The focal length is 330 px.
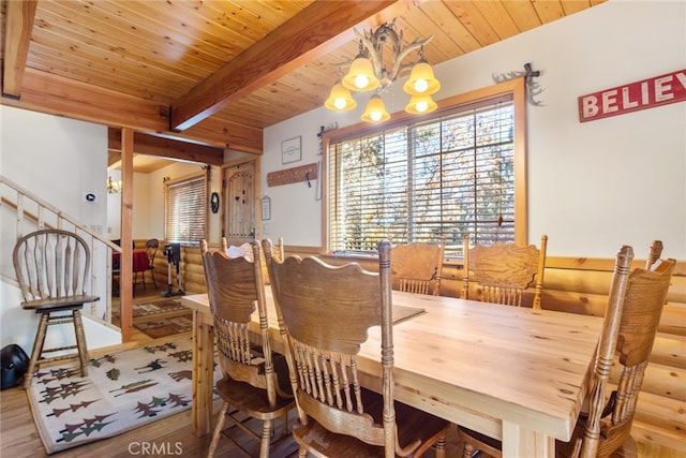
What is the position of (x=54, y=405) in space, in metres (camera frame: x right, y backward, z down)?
(-1.87, -2.14, 1.15)

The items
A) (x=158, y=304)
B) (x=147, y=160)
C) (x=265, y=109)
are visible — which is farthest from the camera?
(x=147, y=160)

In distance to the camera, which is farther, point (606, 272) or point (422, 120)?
point (422, 120)

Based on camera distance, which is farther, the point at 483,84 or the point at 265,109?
the point at 265,109

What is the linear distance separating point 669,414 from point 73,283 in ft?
13.5

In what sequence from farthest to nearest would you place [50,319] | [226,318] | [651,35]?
[50,319]
[651,35]
[226,318]

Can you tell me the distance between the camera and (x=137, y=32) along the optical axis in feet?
7.12

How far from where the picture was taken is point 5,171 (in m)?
3.14

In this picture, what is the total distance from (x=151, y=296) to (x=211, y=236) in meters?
1.66

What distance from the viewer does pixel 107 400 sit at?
2.22 m

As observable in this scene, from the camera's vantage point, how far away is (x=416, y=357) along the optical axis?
98 cm

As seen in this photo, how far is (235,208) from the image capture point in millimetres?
4750

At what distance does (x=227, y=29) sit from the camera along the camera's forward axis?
7.01 ft

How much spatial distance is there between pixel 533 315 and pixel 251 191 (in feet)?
12.3

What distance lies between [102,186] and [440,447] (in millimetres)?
4034

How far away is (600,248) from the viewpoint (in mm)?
1917

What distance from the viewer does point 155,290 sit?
250 inches

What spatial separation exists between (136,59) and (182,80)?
40 centimetres

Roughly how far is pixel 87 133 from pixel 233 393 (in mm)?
3568

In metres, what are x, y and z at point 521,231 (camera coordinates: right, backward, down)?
(1.17, -2.17, 0.01)

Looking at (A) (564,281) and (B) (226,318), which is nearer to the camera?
(B) (226,318)

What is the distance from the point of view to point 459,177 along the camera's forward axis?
2.51m

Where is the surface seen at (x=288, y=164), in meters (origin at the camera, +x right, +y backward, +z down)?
(-0.63, -3.84, -0.75)
